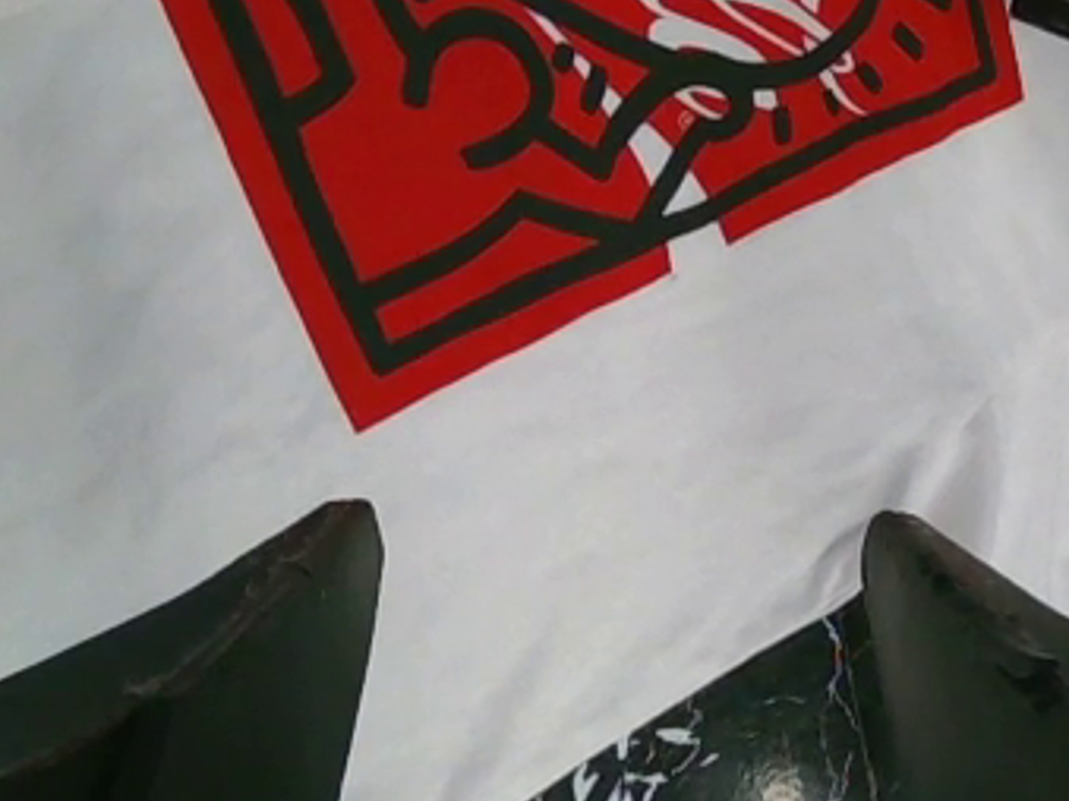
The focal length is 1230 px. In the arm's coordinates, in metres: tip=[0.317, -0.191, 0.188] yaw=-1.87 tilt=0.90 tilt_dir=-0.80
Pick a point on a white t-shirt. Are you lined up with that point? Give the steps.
White t-shirt: pixel (74, 244)
Spot straight below the gripper: (252, 382)
Offset right in the picture ≈ -0.039 m
Offset up in the picture ≈ 0.033 m
Picture right, in the arm's axes = (cos(yaw), sin(yaw)) = (cos(-1.87), sin(-1.87)) = (-0.295, -0.956)
Picture up, in the arm's axes = (-sin(yaw), cos(yaw)) = (0.956, -0.295)
Move = offset right × picture right + offset up × picture up = -0.039 × (-0.295, -0.956) + 0.033 × (0.956, -0.295) = (0.043, 0.028) m
New position = tip + move = (0.317, -0.191) + (0.043, 0.028) = (0.360, -0.163) m
Distance to move = √(0.043² + 0.028²) = 0.051 m
Lined up (within 0.02 m)? 0.051 ≥ 0.02, so no
